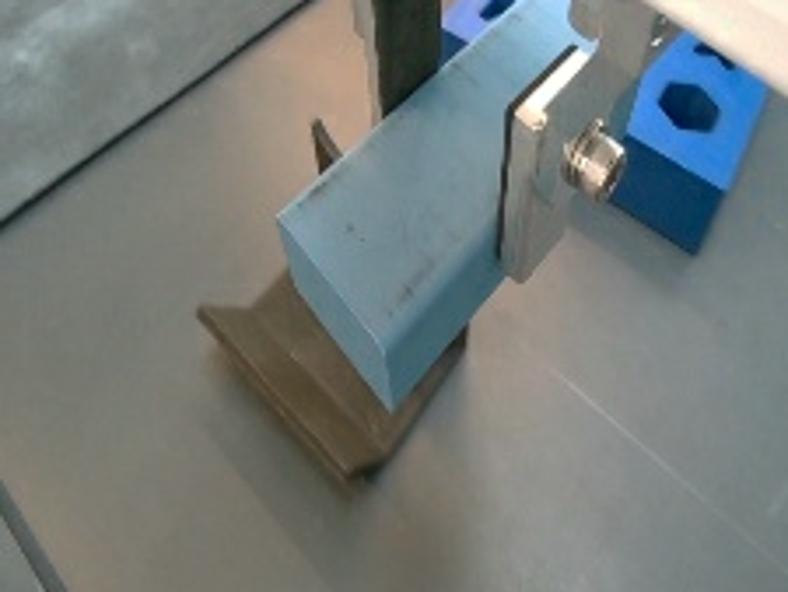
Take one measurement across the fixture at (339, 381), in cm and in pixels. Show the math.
Physical size ≈ 12.6 cm
Edges: (225, 306), (409, 428)
Size in the image = sqrt((409 - 225)^2 + (428 - 306)^2) = 221 px
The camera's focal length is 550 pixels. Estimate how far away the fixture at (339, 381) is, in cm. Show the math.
Depth = focal length * physical size / size in the image = 550 * 12.6 / 221 = 31.4 cm
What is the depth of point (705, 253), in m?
0.388
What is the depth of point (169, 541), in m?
0.290
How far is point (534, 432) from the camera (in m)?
0.323
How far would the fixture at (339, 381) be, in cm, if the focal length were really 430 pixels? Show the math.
Depth = focal length * physical size / size in the image = 430 * 12.6 / 221 = 24.5 cm
